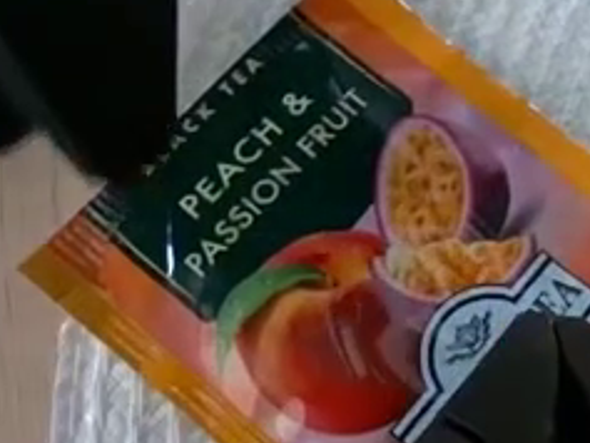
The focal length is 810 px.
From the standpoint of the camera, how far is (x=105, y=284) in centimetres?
11.2

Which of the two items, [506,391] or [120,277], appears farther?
[120,277]

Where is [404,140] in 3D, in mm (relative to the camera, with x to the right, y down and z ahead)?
(15, -11, 107)

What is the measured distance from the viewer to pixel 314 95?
111 millimetres

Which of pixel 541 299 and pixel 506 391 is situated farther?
pixel 541 299

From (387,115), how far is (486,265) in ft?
0.080

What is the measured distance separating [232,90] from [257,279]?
2.7 cm

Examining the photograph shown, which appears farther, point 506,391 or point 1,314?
point 1,314

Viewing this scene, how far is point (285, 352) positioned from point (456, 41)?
0.047 meters

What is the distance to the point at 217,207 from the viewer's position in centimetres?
11.1

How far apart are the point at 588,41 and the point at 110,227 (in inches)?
2.71

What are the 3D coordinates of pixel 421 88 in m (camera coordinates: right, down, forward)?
(0.017, -0.018, 0.108)

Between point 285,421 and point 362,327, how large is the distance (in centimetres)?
1.5

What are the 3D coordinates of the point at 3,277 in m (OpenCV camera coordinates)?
(-0.036, 0.007, 0.116)

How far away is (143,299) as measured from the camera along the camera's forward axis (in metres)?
0.110

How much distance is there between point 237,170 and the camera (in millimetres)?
111

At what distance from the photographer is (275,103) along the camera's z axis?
0.369ft

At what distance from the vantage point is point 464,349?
99mm

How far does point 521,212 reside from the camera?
0.101 m

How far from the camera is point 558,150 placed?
0.336 feet
